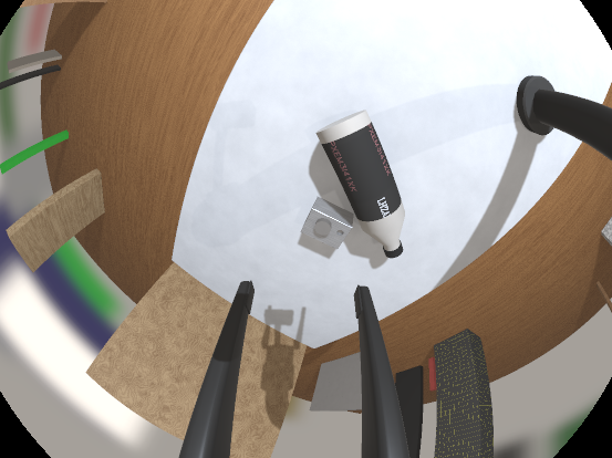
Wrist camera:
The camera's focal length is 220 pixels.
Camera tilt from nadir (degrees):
37 deg
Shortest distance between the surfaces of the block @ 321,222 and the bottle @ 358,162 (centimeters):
1 centimetre
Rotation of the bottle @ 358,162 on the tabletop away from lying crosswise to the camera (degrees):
62 deg
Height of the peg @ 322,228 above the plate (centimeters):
1 centimetre
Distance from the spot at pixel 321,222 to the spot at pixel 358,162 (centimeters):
11 centimetres
